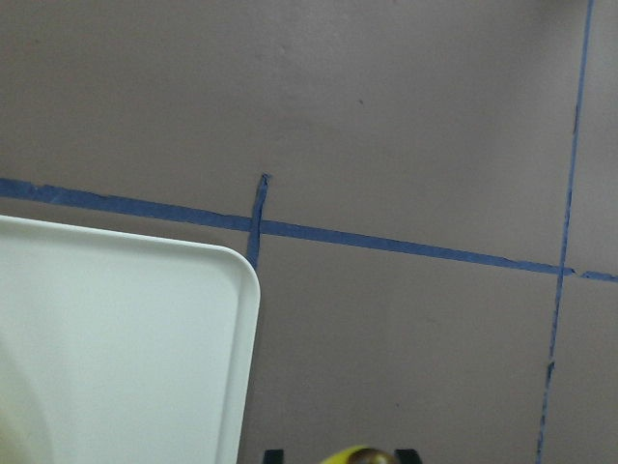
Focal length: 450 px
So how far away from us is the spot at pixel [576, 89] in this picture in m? Approximately 0.529 m.
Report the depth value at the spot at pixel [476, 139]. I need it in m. That's 0.438 m.
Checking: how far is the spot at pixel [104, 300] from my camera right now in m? Roughly 0.267 m from the viewpoint.
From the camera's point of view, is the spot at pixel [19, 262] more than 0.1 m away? yes
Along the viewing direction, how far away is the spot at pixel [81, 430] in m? That's 0.263 m.
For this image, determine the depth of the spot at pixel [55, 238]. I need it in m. Its depth is about 0.250 m.
